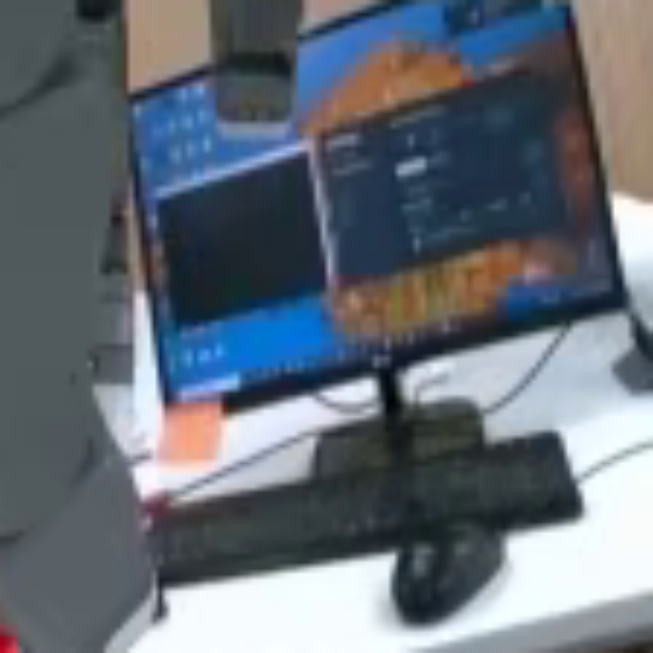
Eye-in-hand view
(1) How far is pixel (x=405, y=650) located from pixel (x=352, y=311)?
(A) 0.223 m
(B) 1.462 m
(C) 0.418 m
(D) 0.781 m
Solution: C
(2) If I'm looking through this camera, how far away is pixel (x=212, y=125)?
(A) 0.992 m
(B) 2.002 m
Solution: A
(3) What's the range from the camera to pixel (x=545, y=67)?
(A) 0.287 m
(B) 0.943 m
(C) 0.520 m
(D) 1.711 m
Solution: B
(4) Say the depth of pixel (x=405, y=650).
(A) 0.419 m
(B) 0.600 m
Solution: B
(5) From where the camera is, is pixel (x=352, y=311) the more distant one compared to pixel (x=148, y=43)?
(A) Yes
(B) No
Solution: B
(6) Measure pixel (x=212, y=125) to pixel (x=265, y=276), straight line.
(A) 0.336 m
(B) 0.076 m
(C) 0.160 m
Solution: C
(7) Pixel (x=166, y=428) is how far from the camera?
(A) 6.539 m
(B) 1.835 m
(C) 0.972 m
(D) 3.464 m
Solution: C
